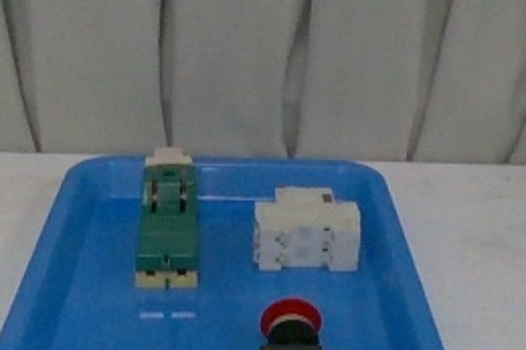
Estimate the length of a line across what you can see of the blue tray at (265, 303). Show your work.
Real span ≈ 25.7 cm
Edges: (15, 298), (427, 307)
Span in the image = √((427 - 15)² + (307 - 298)²) = 412 px
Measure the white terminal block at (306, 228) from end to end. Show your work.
Real span ≈ 7.4 cm
Edges: (255, 228), (359, 228)
Span in the image = 359 - 255 = 104 px
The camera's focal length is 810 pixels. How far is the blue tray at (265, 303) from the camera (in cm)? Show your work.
Depth = focal length × real span / span in the image = 810 × 25.7 / 412 = 50.5 cm
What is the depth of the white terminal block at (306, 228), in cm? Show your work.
Depth = focal length × real span / span in the image = 810 × 7.4 / 104 = 57.6 cm
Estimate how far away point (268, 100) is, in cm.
69.9
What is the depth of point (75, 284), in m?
0.58
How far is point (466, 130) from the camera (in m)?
0.72
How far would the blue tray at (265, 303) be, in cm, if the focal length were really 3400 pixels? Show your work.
Depth = focal length × real span / span in the image = 3400 × 25.7 / 412 = 212.1 cm
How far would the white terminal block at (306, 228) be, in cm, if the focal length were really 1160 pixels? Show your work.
Depth = focal length × real span / span in the image = 1160 × 7.4 / 104 = 82.5 cm
